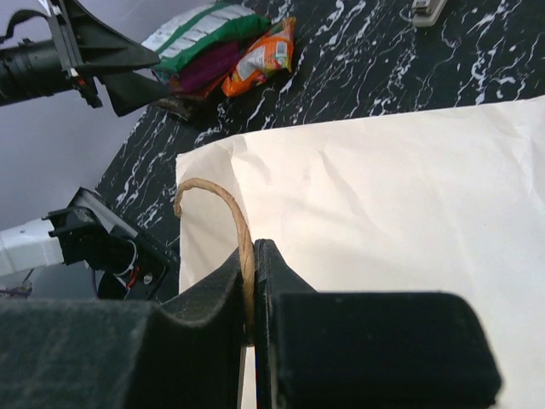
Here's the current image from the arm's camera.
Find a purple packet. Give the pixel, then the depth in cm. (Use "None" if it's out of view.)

x=203, y=70, 59.5 centimetres

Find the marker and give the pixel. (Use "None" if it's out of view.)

None

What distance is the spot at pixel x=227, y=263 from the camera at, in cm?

11.1 centimetres.

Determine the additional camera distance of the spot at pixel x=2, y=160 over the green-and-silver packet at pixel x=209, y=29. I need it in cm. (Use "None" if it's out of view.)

9.0 centimetres.

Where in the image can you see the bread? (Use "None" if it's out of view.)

None

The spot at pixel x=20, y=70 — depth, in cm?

Roughly 36.4 centimetres.

